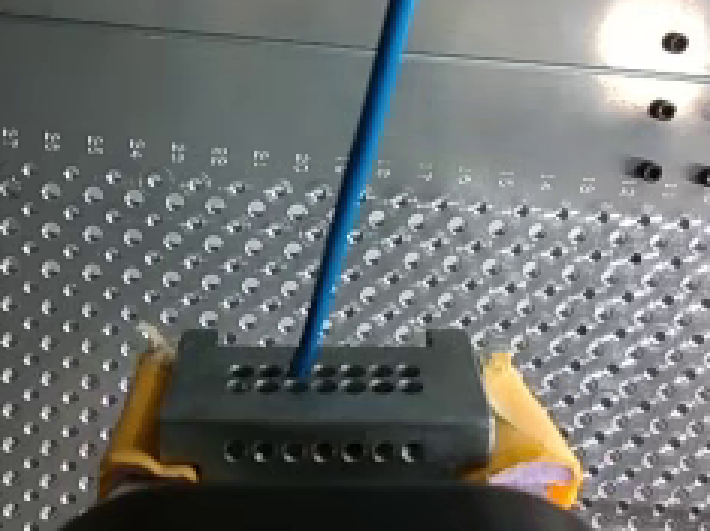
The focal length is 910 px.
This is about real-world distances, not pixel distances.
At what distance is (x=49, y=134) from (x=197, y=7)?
0.09 meters

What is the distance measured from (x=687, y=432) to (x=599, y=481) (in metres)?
0.05

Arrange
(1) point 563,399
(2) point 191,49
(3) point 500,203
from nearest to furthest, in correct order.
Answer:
(2) point 191,49 → (3) point 500,203 → (1) point 563,399

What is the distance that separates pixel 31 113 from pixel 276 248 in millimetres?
134

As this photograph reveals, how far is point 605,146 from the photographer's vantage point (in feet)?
1.46

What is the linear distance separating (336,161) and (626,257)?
0.15 m

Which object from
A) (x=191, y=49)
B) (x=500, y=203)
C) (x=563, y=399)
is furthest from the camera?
(x=563, y=399)

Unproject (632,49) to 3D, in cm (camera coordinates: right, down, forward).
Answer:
(12.9, -10.1, 43.1)

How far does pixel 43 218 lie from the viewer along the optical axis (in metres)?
0.44

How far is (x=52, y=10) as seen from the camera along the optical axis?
41.1 cm

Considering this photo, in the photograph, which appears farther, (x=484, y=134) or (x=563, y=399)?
(x=563, y=399)

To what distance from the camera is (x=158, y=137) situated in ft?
1.42

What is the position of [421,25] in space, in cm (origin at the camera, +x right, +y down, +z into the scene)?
(3.1, -11.1, 42.2)

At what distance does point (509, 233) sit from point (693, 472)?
6.80 inches

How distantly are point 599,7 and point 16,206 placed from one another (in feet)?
0.96

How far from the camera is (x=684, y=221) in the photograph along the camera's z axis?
46.1 centimetres

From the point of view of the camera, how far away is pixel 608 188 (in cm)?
45.2

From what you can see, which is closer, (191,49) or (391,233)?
(191,49)

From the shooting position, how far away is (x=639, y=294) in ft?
1.54

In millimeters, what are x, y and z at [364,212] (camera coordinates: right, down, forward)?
(4, -26, 449)

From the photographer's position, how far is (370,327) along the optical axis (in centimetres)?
46.8

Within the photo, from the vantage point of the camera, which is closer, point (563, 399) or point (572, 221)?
point (572, 221)

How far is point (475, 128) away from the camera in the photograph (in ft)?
1.44
